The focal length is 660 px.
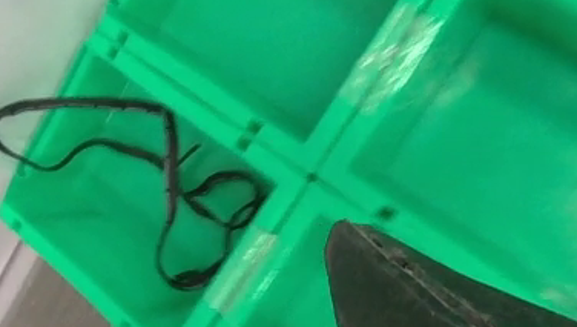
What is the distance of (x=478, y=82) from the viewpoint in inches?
14.07

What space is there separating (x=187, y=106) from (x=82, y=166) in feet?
0.454

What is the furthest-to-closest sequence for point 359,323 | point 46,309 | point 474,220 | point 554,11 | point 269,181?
point 46,309 > point 269,181 > point 474,220 > point 554,11 > point 359,323

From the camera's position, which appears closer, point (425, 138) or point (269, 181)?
point (425, 138)

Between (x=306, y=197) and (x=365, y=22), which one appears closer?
(x=306, y=197)

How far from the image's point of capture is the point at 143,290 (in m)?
0.359

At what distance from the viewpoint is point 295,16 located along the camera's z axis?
388 millimetres

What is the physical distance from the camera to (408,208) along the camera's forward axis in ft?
0.984

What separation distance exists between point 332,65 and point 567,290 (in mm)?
160

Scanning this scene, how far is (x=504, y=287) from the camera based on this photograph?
0.908 ft

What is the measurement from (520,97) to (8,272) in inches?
13.96

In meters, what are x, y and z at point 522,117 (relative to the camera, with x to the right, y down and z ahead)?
(0.112, -0.023, 0.351)

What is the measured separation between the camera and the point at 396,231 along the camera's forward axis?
0.955 ft

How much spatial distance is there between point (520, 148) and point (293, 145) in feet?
0.390

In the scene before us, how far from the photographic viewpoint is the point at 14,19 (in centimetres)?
34.1

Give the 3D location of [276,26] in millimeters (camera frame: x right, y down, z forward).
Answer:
(-8, -79, 390)

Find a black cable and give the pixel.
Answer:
(169, 189)

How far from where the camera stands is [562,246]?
1.127ft
